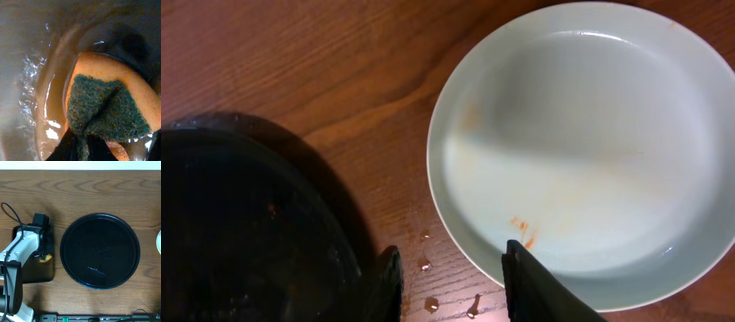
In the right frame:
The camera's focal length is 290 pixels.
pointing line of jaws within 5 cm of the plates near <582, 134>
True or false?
False
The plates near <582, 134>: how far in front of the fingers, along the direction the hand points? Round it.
12 cm
